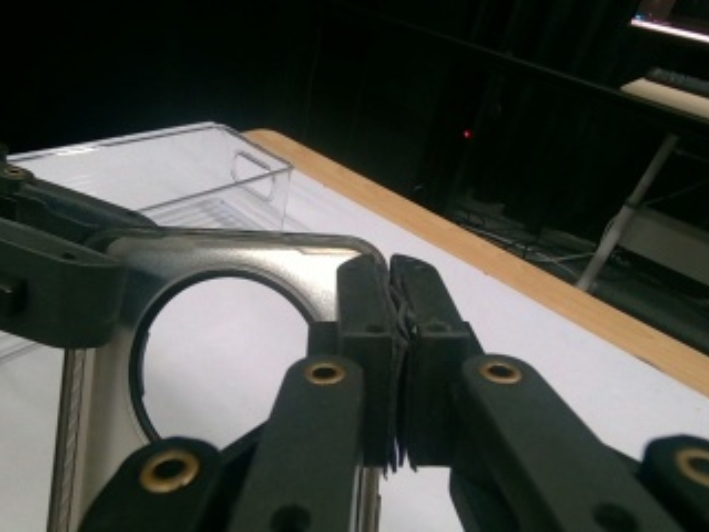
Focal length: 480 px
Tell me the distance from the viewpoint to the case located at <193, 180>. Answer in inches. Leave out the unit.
18.7
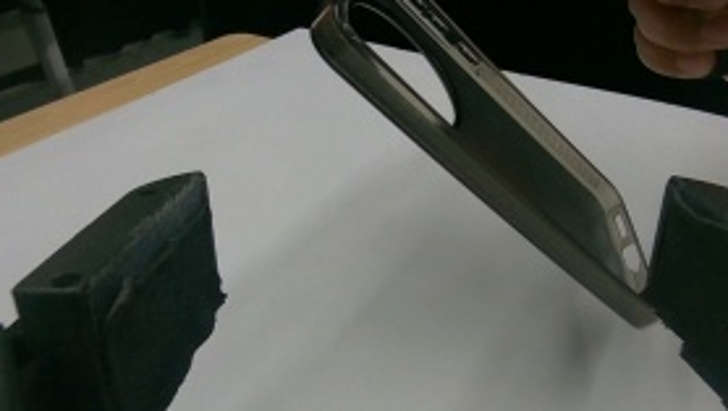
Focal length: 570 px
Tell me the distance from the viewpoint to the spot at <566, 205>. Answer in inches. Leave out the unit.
9.2
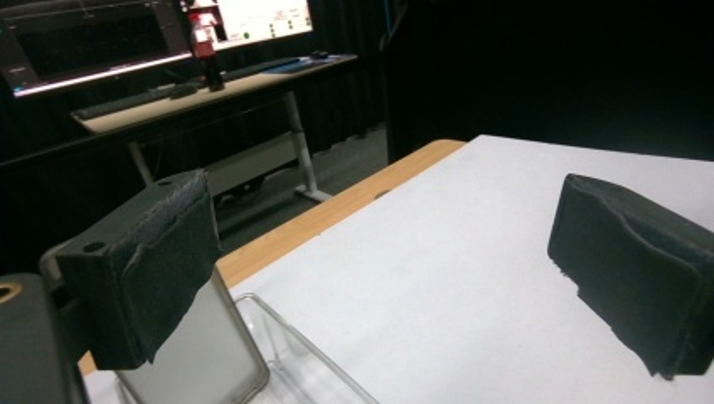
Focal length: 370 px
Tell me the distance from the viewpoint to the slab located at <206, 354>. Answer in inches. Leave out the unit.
10.0
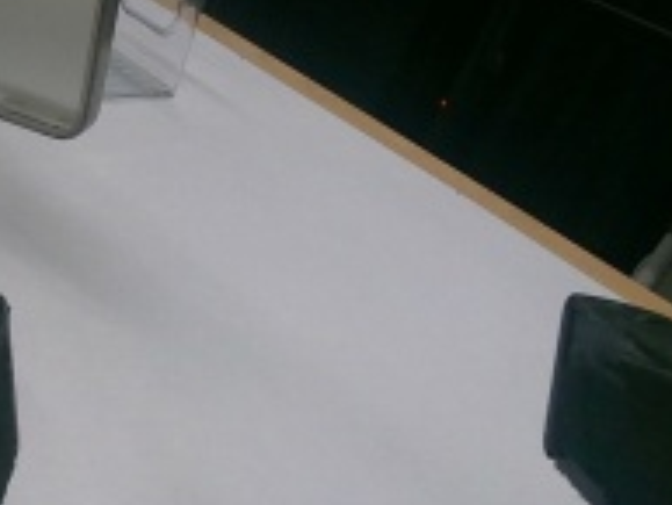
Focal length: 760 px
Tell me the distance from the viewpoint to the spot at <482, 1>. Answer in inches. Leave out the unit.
61.4
